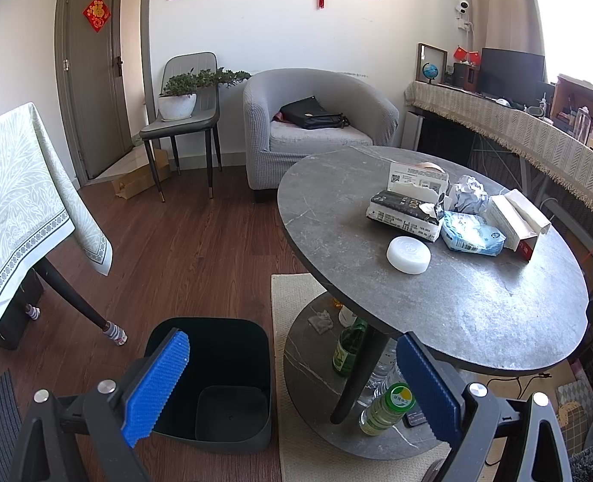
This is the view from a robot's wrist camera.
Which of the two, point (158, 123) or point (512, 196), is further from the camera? point (158, 123)
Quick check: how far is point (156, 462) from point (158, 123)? approx. 1.482 meters
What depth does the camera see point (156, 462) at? approx. 0.393 meters
